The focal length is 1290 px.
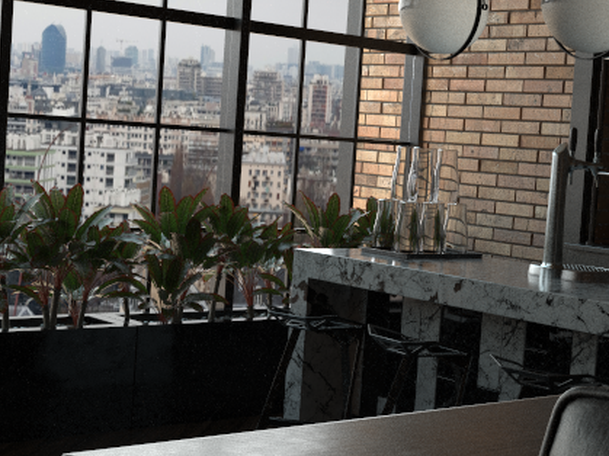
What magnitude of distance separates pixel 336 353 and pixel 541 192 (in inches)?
79.0

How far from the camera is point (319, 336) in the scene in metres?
4.96

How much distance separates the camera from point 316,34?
22.5 feet

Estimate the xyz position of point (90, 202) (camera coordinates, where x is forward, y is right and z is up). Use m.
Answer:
(6.21, -0.99, 0.12)

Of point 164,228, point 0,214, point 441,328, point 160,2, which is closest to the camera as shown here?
point 441,328

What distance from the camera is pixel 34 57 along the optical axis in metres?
5.98

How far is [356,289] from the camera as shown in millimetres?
4998

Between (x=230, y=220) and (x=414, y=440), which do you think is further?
(x=230, y=220)

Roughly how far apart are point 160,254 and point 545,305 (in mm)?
2429

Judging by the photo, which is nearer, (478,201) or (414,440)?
(414,440)

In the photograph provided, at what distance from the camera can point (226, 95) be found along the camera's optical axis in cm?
659

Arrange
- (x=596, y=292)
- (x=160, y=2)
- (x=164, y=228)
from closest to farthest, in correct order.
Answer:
(x=596, y=292), (x=164, y=228), (x=160, y=2)

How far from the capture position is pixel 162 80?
635 cm

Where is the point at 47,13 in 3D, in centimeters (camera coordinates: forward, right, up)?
(599, -115, 97)

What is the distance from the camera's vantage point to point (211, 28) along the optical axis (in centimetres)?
650

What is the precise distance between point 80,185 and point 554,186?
2235 millimetres

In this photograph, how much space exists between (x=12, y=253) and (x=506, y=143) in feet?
8.64

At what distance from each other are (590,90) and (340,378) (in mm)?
2179

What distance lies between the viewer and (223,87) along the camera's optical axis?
21.6 feet

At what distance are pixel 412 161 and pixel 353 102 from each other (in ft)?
7.08

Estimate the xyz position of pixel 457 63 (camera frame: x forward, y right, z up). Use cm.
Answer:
(707, 84, 91)

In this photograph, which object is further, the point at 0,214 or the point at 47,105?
the point at 47,105

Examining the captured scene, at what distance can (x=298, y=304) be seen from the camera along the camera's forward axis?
495 cm
